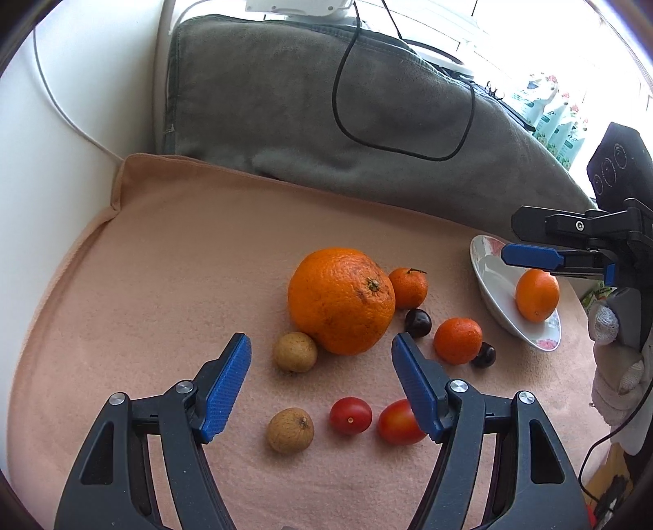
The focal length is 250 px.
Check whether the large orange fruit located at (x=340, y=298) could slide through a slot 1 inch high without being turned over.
No
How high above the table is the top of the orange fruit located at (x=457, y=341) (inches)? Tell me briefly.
Its top is 1.4 inches up.
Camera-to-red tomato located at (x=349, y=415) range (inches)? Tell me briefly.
Approximately 4.8 inches.
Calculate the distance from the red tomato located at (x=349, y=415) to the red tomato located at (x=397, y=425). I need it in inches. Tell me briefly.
They're about 1.2 inches apart.
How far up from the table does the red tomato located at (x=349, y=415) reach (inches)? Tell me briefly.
It's 0.7 inches tall.
